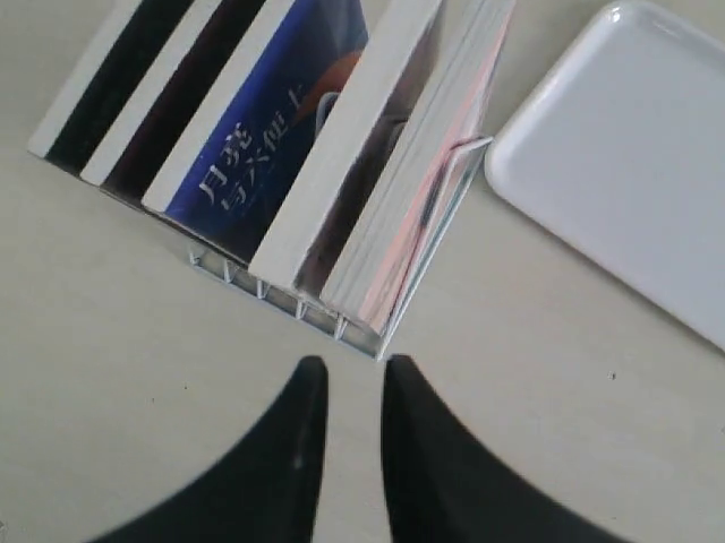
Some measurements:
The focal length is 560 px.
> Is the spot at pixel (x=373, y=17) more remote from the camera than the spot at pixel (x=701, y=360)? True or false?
True
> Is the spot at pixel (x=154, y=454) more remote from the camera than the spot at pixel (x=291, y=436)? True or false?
True
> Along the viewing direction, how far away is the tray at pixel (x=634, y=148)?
From the lens, the tray at pixel (x=634, y=148) is about 41.9 centimeters away.
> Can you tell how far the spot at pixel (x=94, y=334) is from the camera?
The spot at pixel (x=94, y=334) appears at a camera distance of 42.4 centimeters.
